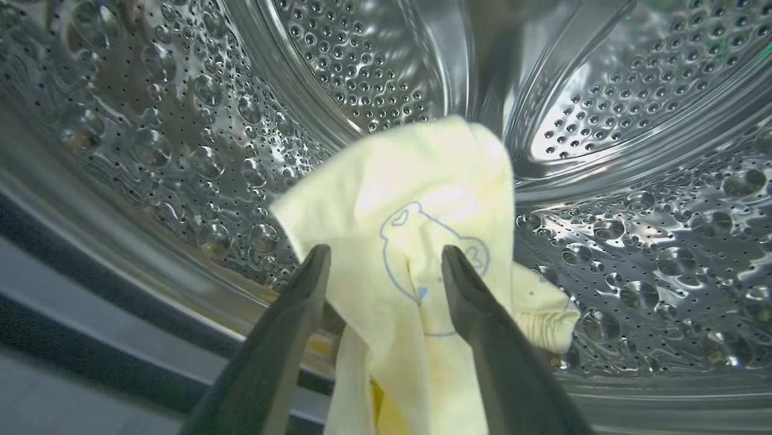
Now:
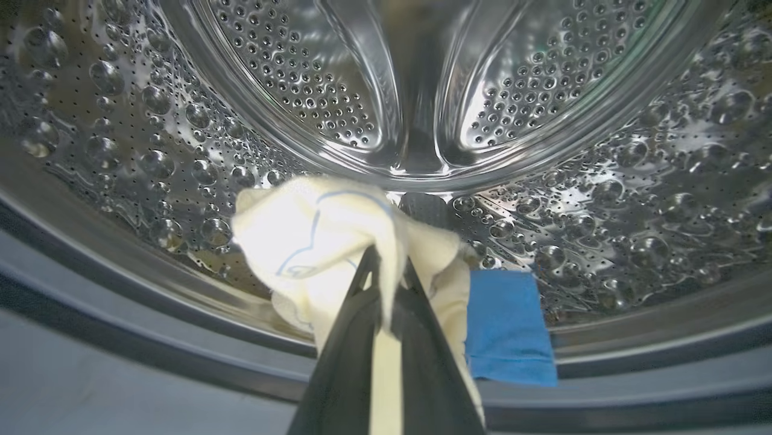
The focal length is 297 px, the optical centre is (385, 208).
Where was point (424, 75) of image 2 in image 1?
[501, 76]
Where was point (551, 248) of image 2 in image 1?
[639, 283]
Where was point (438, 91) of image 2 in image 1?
[512, 95]
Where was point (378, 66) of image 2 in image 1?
[449, 62]
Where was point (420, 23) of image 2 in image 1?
[506, 17]
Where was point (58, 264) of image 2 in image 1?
[98, 302]
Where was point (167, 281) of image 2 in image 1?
[224, 315]
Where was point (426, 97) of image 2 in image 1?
[495, 101]
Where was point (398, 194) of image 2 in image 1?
hidden
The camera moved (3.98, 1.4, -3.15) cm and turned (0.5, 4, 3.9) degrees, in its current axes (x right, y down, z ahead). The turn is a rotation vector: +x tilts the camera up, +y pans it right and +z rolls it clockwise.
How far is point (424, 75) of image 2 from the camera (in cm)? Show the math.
Match in image 1: (501, 76)
Lens distortion: small
With the camera's turn undone = (501, 76) rotated by (-0.5, -4, -3.9) degrees = (469, 75)
Shift in x = 469 - 424 = 45 px
Pixels from centre = 469 - 385 = 84 px
Depth = (focal length * move right - pixels from centre * move ahead) / shift = (297 * 3.98 - 84 * (-3.15)) / 45 = (1182.06 - (-264.6)) / 45 = 1446.66 / 45 = 32.1 cm
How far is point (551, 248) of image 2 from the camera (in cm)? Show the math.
Match in image 1: (639, 283)
Lens distortion: too large to triangulate
Depth ~ 28.7 cm
